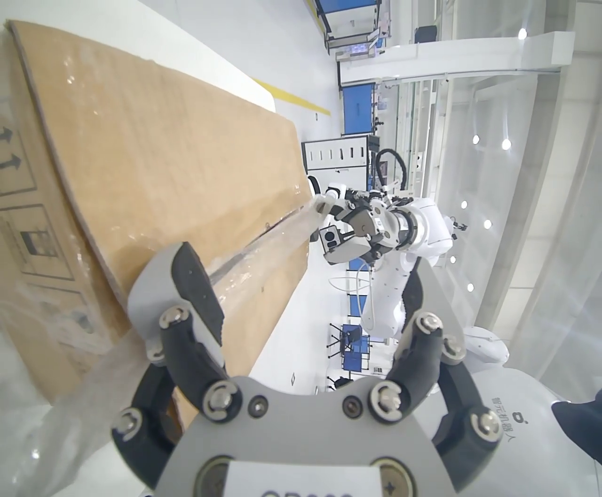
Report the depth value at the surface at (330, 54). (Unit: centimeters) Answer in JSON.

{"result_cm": 468.1}

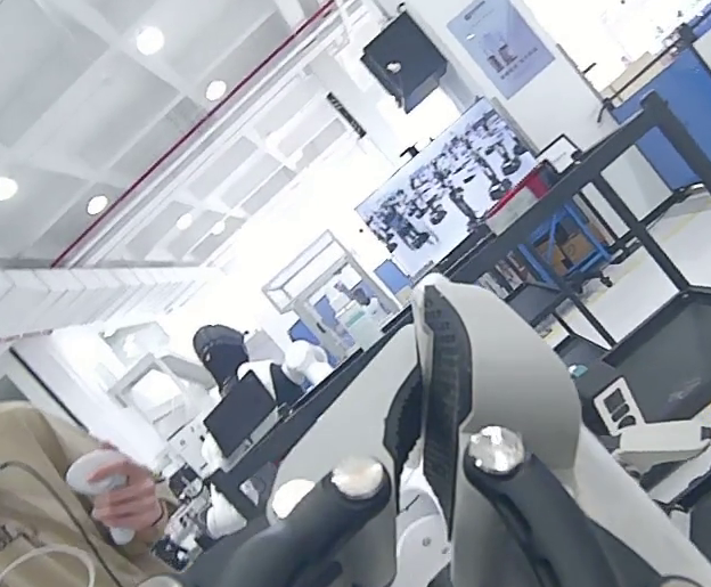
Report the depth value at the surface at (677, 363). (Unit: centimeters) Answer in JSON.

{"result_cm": 77.0}

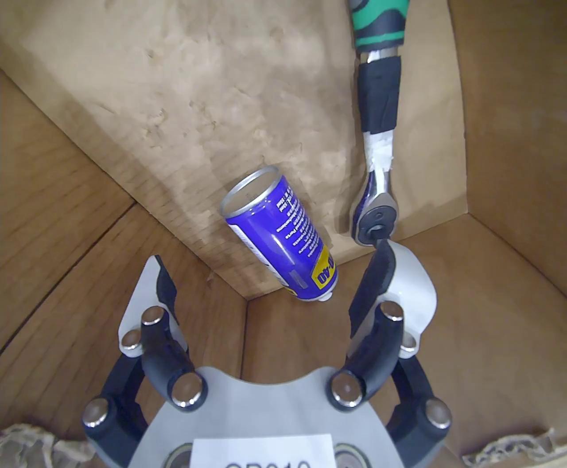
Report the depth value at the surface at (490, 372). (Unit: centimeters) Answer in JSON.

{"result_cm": 9.8}

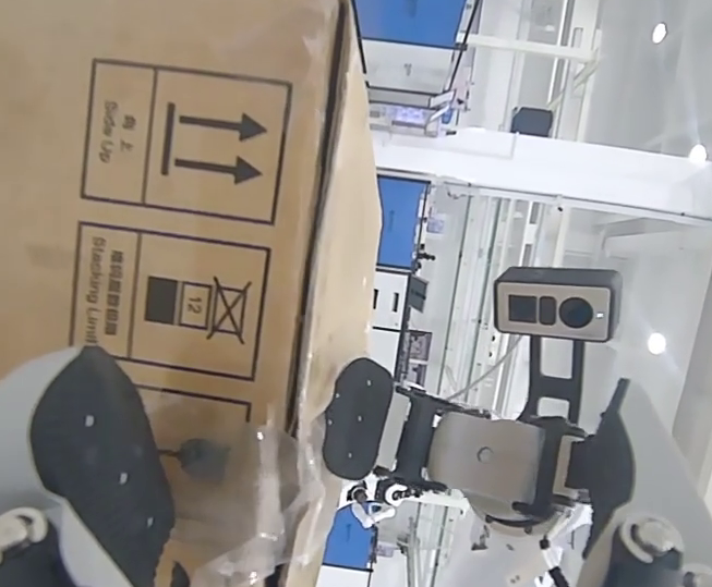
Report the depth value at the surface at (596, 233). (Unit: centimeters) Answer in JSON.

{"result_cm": 687.8}

